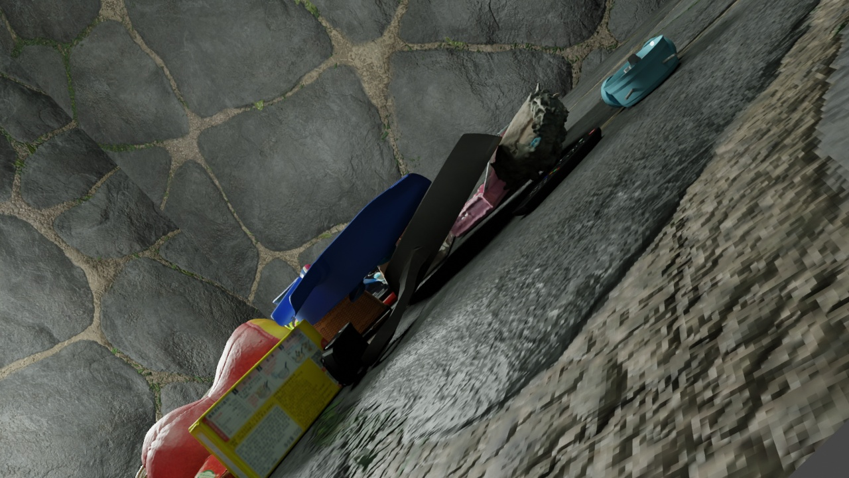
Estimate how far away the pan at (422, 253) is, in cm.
67.6
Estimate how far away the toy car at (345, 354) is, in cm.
57.7
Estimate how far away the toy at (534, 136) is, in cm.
77.3
